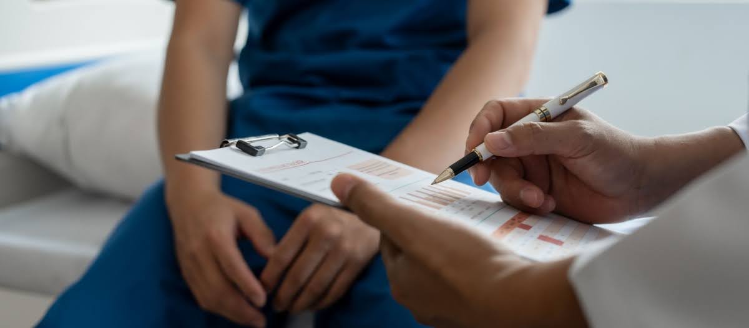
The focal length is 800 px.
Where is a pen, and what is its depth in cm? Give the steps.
Pixel: (532, 117)
Edge pixels: (431, 183), (605, 75)
Size in the image = √((605 - 431)² + (183 - 75)²) = 205 px
True size ≈ 14.2 cm
Depth = focal length × true size / size in the image = 800 × 14.2 / 205 = 55.4 cm
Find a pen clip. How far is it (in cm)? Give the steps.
Pixel: (585, 86)
Edge pixels: (559, 101), (605, 75)
Size in the image = √((605 - 559)² + (101 - 75)²) = 53 px
True size ≈ 3.6 cm
Depth = focal length × true size / size in the image = 800 × 3.6 / 53 = 54.3 cm
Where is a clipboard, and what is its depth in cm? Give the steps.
Pixel: (397, 180)
Edge pixels: (176, 157), (610, 234)
Size in the image = √((610 - 176)² + (234 - 157)²) = 441 px
True size ≈ 28.7 cm
Depth = focal length × true size / size in the image = 800 × 28.7 / 441 = 52.1 cm
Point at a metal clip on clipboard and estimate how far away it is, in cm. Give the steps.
Pixel: (261, 149)
Edge pixels: (220, 146), (306, 140)
Size in the image = √((306 - 220)² + (146 - 140)²) = 86 px
True size ≈ 5.8 cm
Depth = focal length × true size / size in the image = 800 × 5.8 / 86 = 54.0 cm
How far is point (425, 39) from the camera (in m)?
0.785
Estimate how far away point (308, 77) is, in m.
0.785
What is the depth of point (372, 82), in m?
0.769
